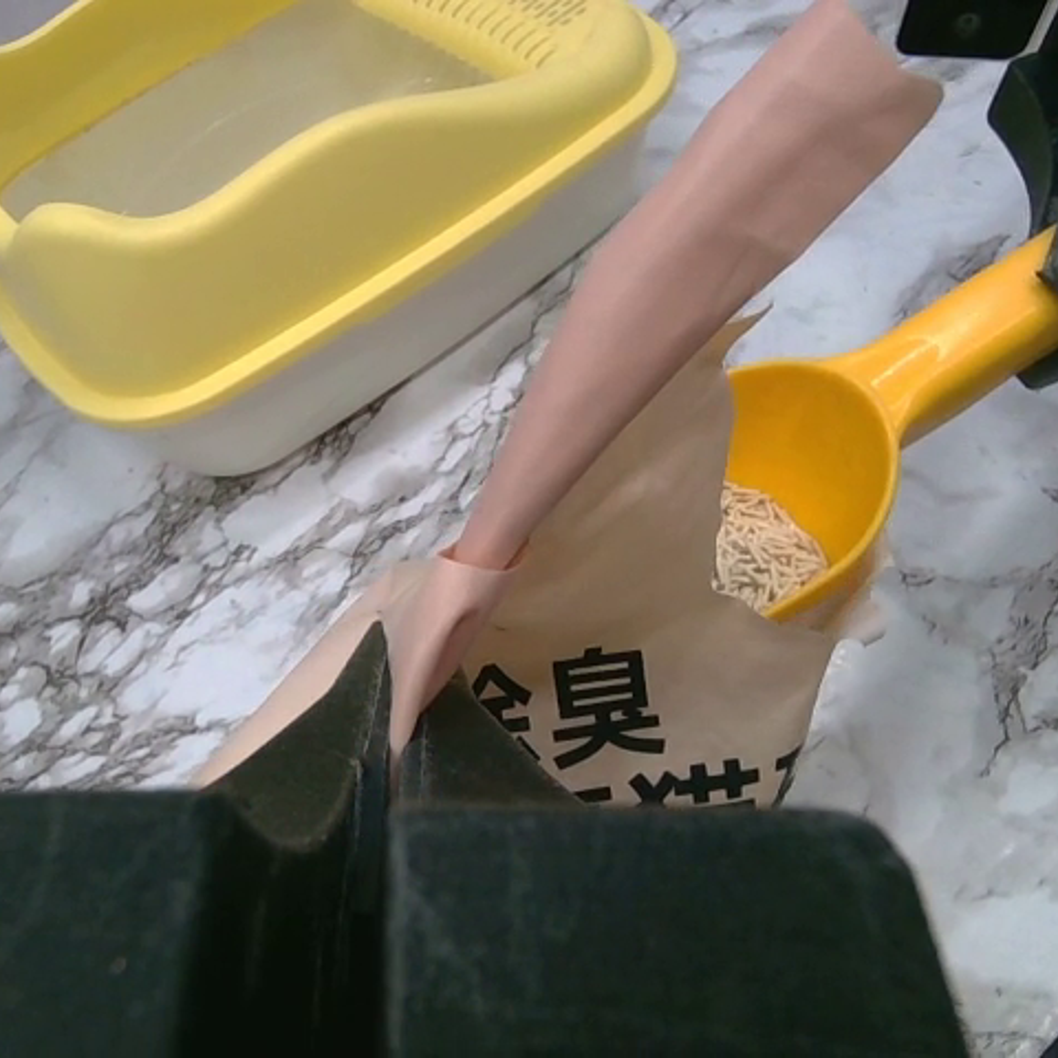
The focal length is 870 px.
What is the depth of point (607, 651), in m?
0.153
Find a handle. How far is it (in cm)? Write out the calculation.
Pixel: (984, 331)
Opposite edges: (941, 299), (993, 386)
Size in the image = √((993 − 941)² + (386 − 299)²) = 101 px
True size ≈ 2.4 cm
Distance = focal length × true size / size in the image = 870 × 2.4 / 101 = 20.7 cm
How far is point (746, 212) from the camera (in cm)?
10.3
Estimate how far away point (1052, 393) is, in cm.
37.5
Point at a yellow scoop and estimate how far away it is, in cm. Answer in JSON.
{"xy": [823, 428], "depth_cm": 20.6}
